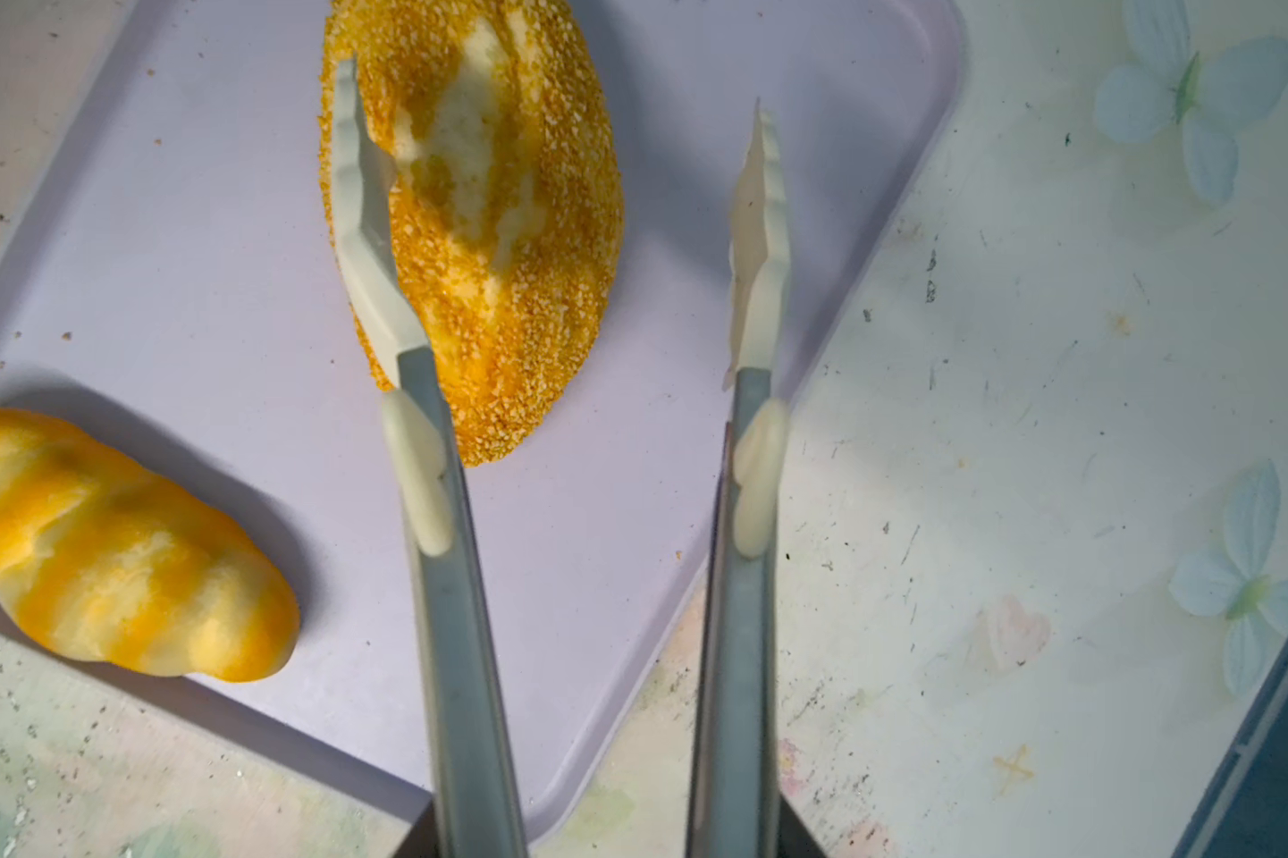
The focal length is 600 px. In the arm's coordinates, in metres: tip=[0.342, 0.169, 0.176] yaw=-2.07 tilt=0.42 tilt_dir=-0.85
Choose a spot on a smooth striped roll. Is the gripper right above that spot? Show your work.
Smooth striped roll: at (99, 546)
Spot straight below the gripper: (531, 572)
Error right in the image: about -0.139 m
Error up in the image: about 0.021 m
Image right, in the arm's axes = (cos(yaw), sin(yaw)) = (cos(-2.07), sin(-2.07)) = (-0.479, -0.878)
Image up, in the arm's axes = (-sin(yaw), cos(yaw)) = (0.878, -0.479)
Move = error right * image right + error up * image up = -0.139 * (-0.479, -0.878) + 0.021 * (0.878, -0.479) = (0.085, 0.112) m
Target = tip + move = (0.342, 0.169) + (0.085, 0.112) = (0.427, 0.281) m
Length of the move = sqrt(0.085^2 + 0.112^2) = 0.141 m
Lined up (within 0.02 m)? 0.141 >= 0.02, so no
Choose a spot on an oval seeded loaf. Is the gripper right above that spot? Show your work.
Oval seeded loaf: at (542, 301)
Spot straight below the gripper: (531, 572)
Error right in the image: about 0.002 m
Error up in the image: about 0.096 m
Image right, in the arm's axes = (cos(yaw), sin(yaw)) = (cos(-2.07), sin(-2.07)) = (-0.479, -0.878)
Image up, in the arm's axes = (-sin(yaw), cos(yaw)) = (0.878, -0.479)
Move = error right * image right + error up * image up = 0.002 * (-0.479, -0.878) + 0.096 * (0.878, -0.479) = (0.083, -0.048) m
Target = tip + move = (0.342, 0.169) + (0.083, -0.048) = (0.425, 0.121) m
Length of the move = sqrt(0.083^2 + (-0.048)^2) = 0.096 m
Lined up (within 0.02 m)? 0.096 >= 0.02, so no
